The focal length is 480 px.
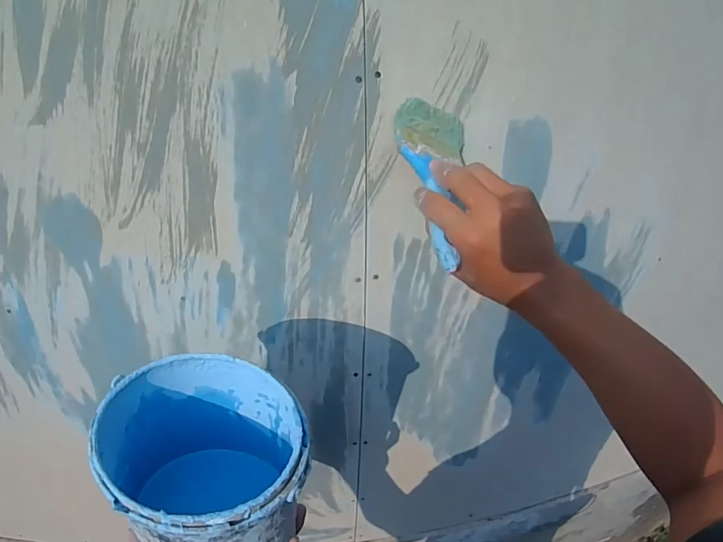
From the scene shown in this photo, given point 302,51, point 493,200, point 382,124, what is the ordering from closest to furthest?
point 493,200 < point 302,51 < point 382,124

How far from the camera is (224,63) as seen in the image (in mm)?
395

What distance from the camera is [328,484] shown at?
0.711m

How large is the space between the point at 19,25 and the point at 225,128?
9.40 inches

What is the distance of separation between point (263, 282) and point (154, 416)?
193mm

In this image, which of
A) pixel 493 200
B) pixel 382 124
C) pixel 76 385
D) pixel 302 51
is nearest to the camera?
pixel 493 200

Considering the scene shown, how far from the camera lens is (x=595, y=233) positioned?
568 millimetres

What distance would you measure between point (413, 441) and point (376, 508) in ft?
0.617

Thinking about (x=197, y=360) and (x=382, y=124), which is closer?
(x=197, y=360)

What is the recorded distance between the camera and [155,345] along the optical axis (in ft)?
1.727

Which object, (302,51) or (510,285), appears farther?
(302,51)

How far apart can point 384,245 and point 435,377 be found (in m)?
0.218

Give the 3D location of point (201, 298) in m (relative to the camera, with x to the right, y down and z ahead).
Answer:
(-0.174, 0.031, 0.507)

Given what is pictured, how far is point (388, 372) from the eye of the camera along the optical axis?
0.612 metres

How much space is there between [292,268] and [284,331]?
0.275ft

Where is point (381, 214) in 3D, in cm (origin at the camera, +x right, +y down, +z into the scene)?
(2.1, -5.9, 49.9)

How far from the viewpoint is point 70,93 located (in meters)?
0.371

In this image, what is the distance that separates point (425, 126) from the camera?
1.469 ft

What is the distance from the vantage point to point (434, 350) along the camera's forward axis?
0.606 meters

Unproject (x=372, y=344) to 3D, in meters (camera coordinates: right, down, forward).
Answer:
(0.014, 0.090, 0.584)

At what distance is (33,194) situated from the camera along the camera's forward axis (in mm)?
409

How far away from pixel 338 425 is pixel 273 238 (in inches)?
11.76
